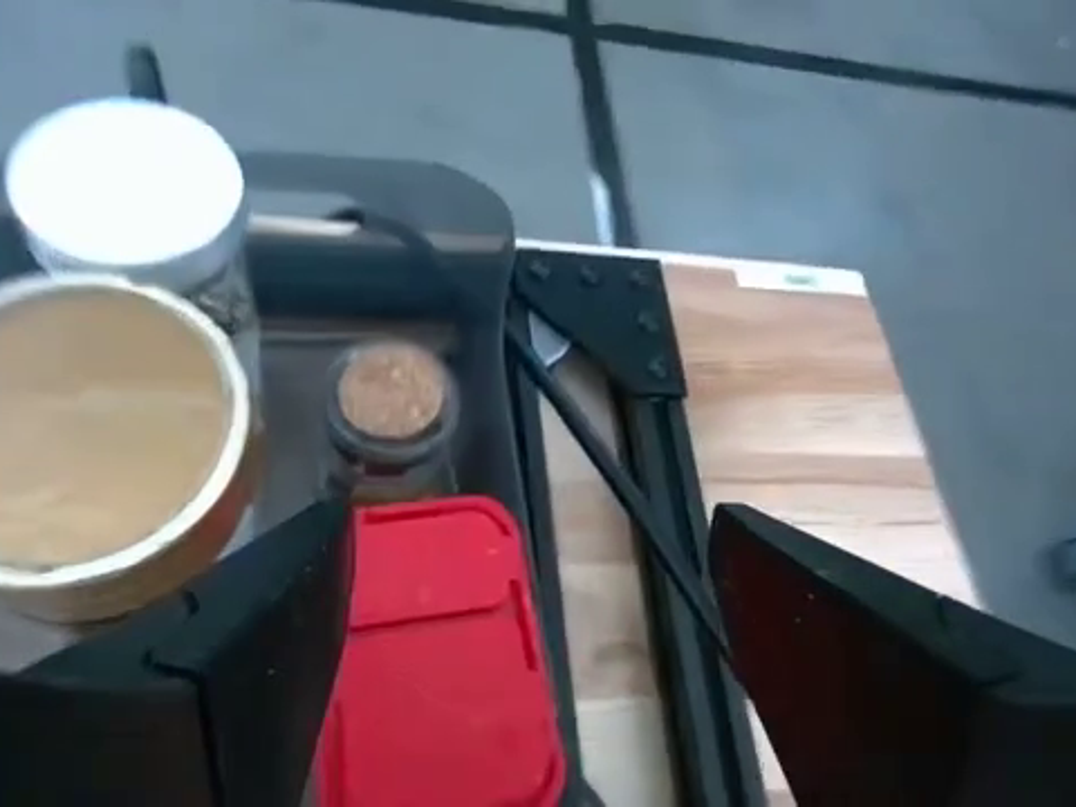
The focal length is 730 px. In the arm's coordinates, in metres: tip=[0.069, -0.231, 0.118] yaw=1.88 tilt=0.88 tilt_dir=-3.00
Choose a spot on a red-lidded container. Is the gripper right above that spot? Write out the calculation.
Red-lidded container: at (433, 628)
Spot straight below the gripper: (470, 611)
Gap right in the image ~ -0.008 m
Gap up in the image ~ -0.004 m
Image right, in the arm's axes = (cos(yaw), sin(yaw)) = (cos(1.88), sin(1.88)) = (-0.304, 0.953)
Image up, in the arm's axes = (-sin(yaw), cos(yaw)) = (-0.953, -0.304)
Move = gap right * image right + gap up * image up = -0.008 * (-0.304, 0.953) + (-0.004) * (-0.953, -0.304) = (0.006, -0.006) m
Target = tip + move = (0.069, -0.231) + (0.006, -0.006) = (0.075, -0.237) m
Distance to move = sqrt(0.006**2 + (-0.006)**2) = 0.008 m
Lined up (within 0.02 m)? 0.008 < 0.02, so yes
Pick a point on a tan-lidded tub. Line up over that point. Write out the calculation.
Tan-lidded tub: at (59, 438)
Spot straight below the gripper: (470, 611)
Gap right in the image ~ -0.078 m
Gap up in the image ~ 0.018 m
Image right, in the arm's axes = (cos(yaw), sin(yaw)) = (cos(1.88), sin(1.88)) = (-0.304, 0.953)
Image up, in the arm's axes = (-sin(yaw), cos(yaw)) = (-0.953, -0.304)
Move = gap right * image right + gap up * image up = -0.078 * (-0.304, 0.953) + 0.018 * (-0.953, -0.304) = (0.007, -0.080) m
Target = tip + move = (0.069, -0.231) + (0.007, -0.080) = (0.076, -0.311) m
Distance to move = sqrt(0.007**2 + (-0.080)**2) = 0.080 m
Lined up before the move (within 0.02 m)? 0.080 >= 0.02, so no
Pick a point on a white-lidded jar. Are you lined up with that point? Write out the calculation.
White-lidded jar: at (128, 184)
Spot straight below the gripper: (470, 611)
Gap right in the image ~ -0.079 m
Gap up in the image ~ 0.077 m
Image right, in the arm's axes = (cos(yaw), sin(yaw)) = (cos(1.88), sin(1.88)) = (-0.304, 0.953)
Image up, in the arm's axes = (-sin(yaw), cos(yaw)) = (-0.953, -0.304)
Move = gap right * image right + gap up * image up = -0.079 * (-0.304, 0.953) + 0.077 * (-0.953, -0.304) = (-0.049, -0.099) m
Target = tip + move = (0.069, -0.231) + (-0.049, -0.099) = (0.020, -0.330) m
Distance to move = sqrt((-0.049)**2 + (-0.099)**2) = 0.110 m
Lined up (within 0.02 m)? 0.110 >= 0.02, so no
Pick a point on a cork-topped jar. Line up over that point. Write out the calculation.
Cork-topped jar: at (395, 397)
Spot straight below the gripper: (470, 611)
Gap right in the image ~ -0.017 m
Gap up in the image ~ 0.062 m
Image right, in the arm's axes = (cos(yaw), sin(yaw)) = (cos(1.88), sin(1.88)) = (-0.304, 0.953)
Image up, in the arm's axes = (-sin(yaw), cos(yaw)) = (-0.953, -0.304)
Move = gap right * image right + gap up * image up = -0.017 * (-0.304, 0.953) + 0.062 * (-0.953, -0.304) = (-0.054, -0.035) m
Target = tip + move = (0.069, -0.231) + (-0.054, -0.035) = (0.015, -0.266) m
Distance to move = sqrt((-0.054)**2 + (-0.035)**2) = 0.064 m
Lined up before the move (within 0.02 m)? 0.064 >= 0.02, so no
